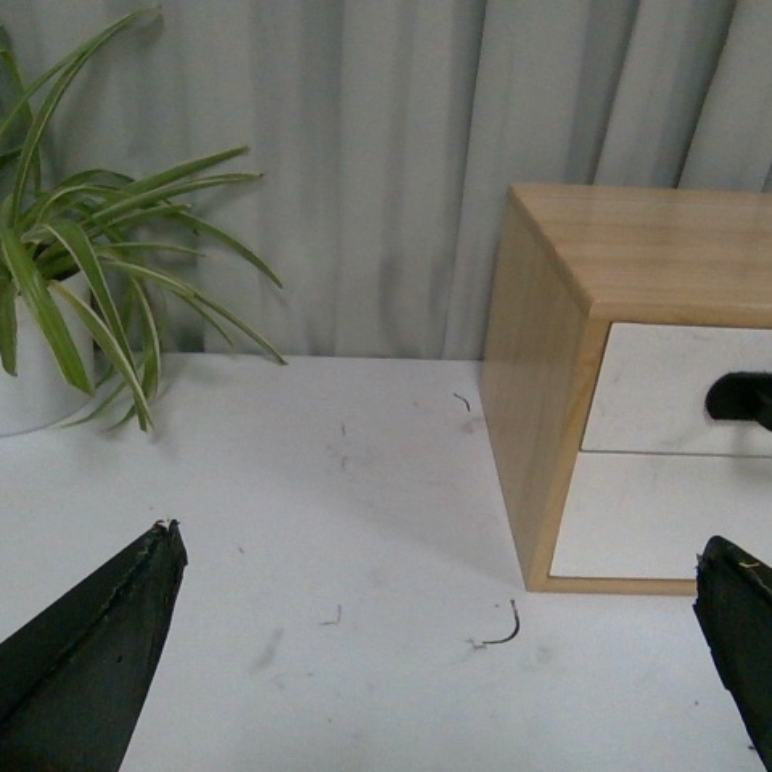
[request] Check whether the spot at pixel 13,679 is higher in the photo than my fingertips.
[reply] no
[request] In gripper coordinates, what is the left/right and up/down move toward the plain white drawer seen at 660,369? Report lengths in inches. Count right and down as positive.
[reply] (5.6, 3.4)
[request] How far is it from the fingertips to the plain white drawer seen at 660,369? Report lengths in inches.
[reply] 10.9
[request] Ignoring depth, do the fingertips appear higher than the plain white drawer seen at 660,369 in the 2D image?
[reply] no
